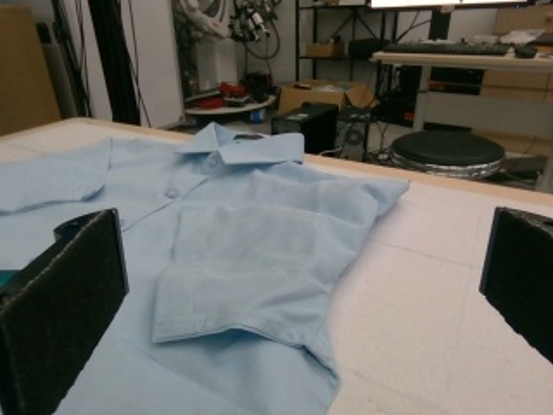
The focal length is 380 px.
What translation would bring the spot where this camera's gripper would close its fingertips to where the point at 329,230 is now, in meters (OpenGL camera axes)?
(0.036, -0.012, -0.179)

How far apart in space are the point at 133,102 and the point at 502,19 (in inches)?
77.22

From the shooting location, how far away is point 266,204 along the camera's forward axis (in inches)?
13.09

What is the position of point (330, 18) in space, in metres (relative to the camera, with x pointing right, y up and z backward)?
(0.458, 1.599, -3.171)

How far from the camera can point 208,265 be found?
0.853ft

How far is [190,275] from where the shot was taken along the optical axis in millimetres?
244

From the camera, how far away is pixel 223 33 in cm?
274.4

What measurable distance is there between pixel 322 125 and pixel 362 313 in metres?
1.71

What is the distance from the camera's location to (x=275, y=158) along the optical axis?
403 millimetres

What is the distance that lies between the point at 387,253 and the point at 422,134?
110.1cm

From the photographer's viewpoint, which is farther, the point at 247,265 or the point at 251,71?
the point at 251,71

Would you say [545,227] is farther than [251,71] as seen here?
No

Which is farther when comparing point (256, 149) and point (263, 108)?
point (263, 108)

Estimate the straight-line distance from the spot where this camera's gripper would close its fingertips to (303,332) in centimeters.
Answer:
10.8

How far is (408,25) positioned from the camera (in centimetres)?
289.6

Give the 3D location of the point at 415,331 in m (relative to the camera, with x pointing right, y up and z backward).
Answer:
(0.080, -0.071, -0.218)

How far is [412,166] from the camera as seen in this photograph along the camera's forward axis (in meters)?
1.11

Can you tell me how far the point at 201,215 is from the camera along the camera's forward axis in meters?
0.34

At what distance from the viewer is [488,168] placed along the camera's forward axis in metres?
1.05

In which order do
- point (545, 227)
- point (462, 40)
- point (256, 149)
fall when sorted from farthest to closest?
point (462, 40) > point (256, 149) > point (545, 227)

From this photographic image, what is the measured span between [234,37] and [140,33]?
852mm

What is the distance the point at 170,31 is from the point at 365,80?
1615mm

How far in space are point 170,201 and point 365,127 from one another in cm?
154.9

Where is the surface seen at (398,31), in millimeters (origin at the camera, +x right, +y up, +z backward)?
(948, 1369, -2945)

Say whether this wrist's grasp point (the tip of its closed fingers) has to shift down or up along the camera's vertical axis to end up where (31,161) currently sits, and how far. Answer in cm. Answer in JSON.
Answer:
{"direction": "up", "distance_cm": 5.7}

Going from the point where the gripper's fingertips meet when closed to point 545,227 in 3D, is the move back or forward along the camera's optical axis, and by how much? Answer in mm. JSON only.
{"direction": "back", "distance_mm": 32}

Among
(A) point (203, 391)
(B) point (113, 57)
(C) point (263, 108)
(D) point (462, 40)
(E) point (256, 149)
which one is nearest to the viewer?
(A) point (203, 391)
